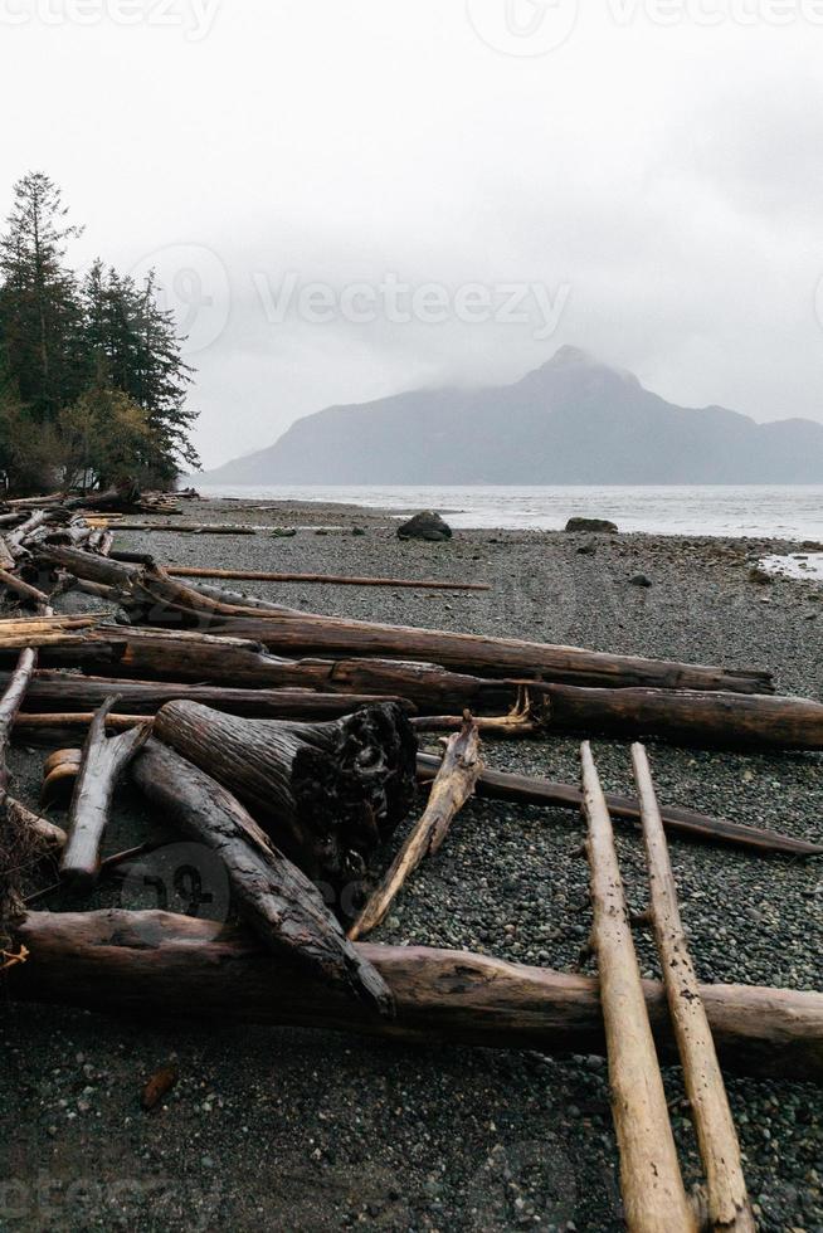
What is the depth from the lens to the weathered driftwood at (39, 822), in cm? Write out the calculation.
Edges: (6, 805), (65, 842)
Actual size across the line of sight ≈ 32.4 cm
Size in the image = √((65 - 6)² + (842 - 805)²) = 70 px
Focal length ≈ 730 px
Depth = focal length · actual size / size in the image = 730 · 32.4 / 70 = 337.9 cm
